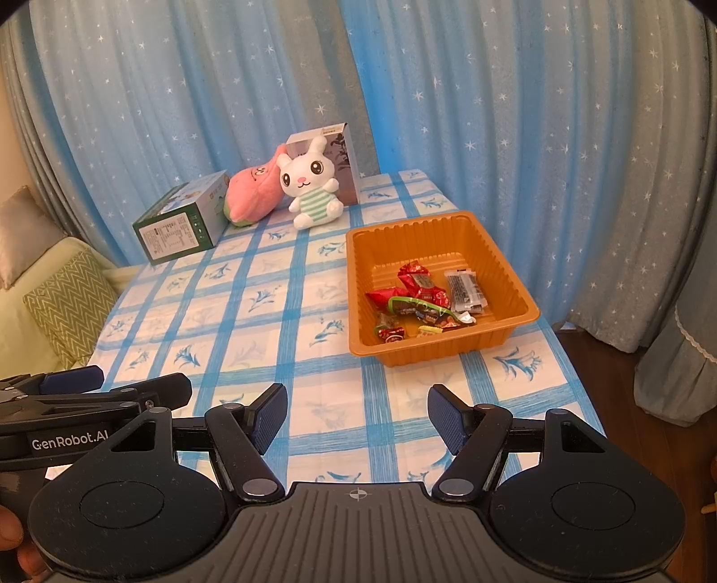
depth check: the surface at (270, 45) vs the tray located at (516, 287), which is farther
the surface at (270, 45)

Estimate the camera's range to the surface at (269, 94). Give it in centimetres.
~84.1 centimetres

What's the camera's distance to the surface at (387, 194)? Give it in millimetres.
~795 millimetres

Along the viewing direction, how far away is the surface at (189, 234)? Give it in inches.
~28.9 inches

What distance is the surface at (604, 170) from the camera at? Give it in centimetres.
~76.1 centimetres

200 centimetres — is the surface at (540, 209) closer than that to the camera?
yep

